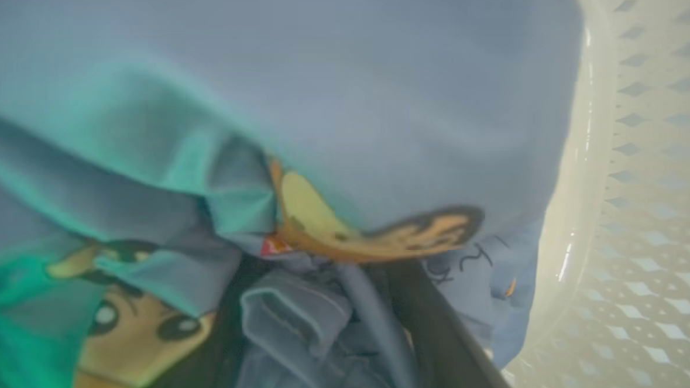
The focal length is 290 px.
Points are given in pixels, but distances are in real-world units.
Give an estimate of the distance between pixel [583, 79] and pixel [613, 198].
55 mm

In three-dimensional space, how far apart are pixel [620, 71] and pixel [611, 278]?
90 mm

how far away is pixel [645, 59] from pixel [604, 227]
72 mm

